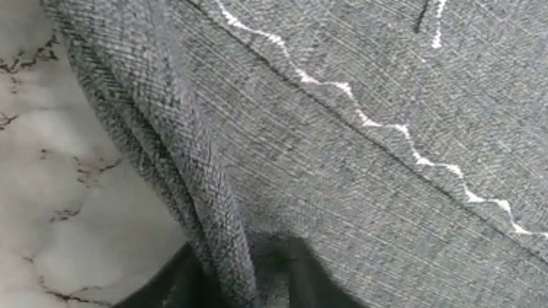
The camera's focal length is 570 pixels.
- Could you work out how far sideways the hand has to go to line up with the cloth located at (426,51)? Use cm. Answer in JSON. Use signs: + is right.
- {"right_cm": 4.9}
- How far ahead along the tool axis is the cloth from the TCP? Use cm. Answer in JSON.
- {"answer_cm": 4.4}
